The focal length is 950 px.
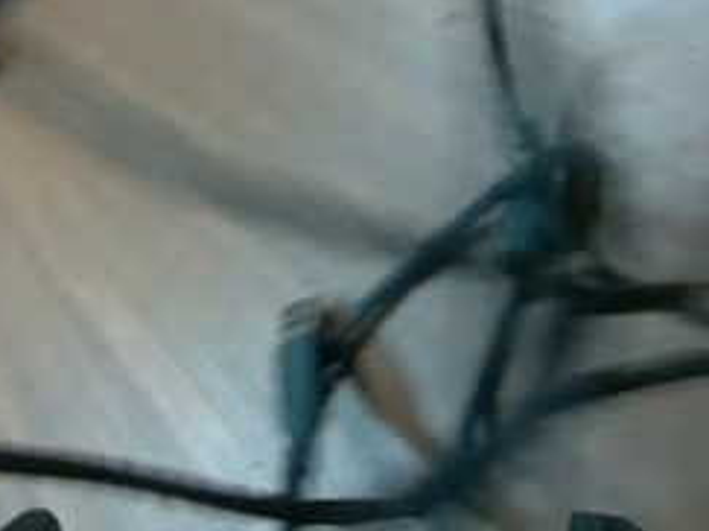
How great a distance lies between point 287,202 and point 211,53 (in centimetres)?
6.3

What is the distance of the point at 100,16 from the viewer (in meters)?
0.348

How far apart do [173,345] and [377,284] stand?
0.085m

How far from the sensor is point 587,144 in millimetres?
217

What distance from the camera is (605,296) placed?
212mm

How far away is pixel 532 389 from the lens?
0.221 m

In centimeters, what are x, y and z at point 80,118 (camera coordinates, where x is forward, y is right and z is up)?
(35.1, -10.3, 5.6)

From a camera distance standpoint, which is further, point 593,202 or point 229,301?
point 229,301

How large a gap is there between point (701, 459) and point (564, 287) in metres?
0.047

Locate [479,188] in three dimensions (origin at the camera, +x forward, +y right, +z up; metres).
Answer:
(0.235, 0.031, 0.019)

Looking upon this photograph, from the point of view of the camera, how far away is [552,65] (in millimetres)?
224

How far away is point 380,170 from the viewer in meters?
0.255

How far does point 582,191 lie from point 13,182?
25.0 cm

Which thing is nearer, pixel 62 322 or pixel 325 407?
pixel 325 407

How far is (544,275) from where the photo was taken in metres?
0.222

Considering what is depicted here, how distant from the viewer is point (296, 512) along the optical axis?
266mm

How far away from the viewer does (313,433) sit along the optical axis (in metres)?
0.263

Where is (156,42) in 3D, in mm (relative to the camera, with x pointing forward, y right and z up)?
(325, -69, 78)

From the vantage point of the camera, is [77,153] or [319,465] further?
[77,153]

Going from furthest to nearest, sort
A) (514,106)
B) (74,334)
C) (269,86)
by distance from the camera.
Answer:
(74,334) > (269,86) > (514,106)

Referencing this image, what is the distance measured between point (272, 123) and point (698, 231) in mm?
133

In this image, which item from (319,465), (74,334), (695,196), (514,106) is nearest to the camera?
(695,196)

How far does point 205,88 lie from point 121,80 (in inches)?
1.89
